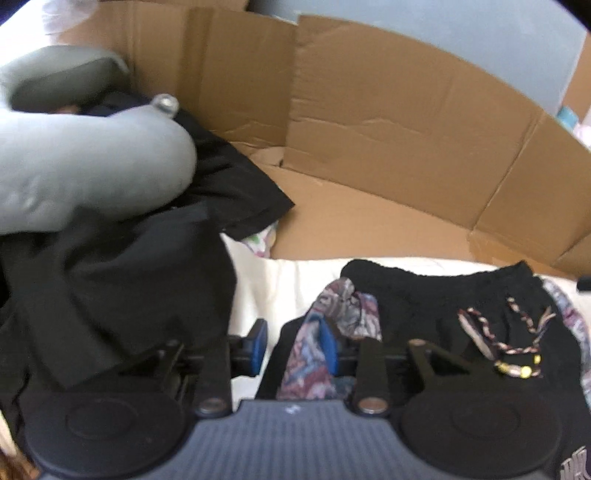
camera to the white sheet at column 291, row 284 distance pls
about 23.8 centimetres
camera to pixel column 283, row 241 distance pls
about 29.0 centimetres
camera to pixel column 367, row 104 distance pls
about 25.5 centimetres
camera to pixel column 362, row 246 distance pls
about 30.0 centimetres
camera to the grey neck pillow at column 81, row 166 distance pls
about 13.0 centimetres
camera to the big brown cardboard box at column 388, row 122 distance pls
about 26.3 centimetres
